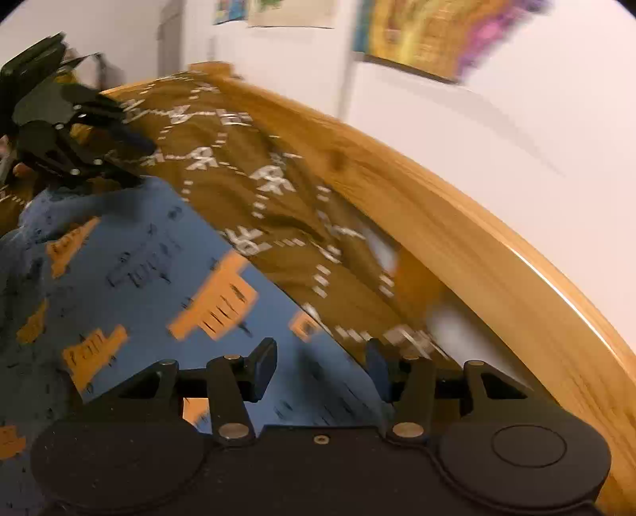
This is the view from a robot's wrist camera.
**Is pixel x=141, y=340 in excess of 20 inches from the lens? (Y/N)**
N

**Where along the depth axis is pixel x=334, y=339, counting from the camera? Answer in a sentence.**
Pixel x=334, y=339 appears at a camera distance of 8 inches.

**Need to know the nearer one: pixel x=355, y=170 or pixel x=520, y=79. Answer in a sentence.**
From the camera's viewpoint, the closer of pixel x=355, y=170 and pixel x=520, y=79 is pixel x=520, y=79.

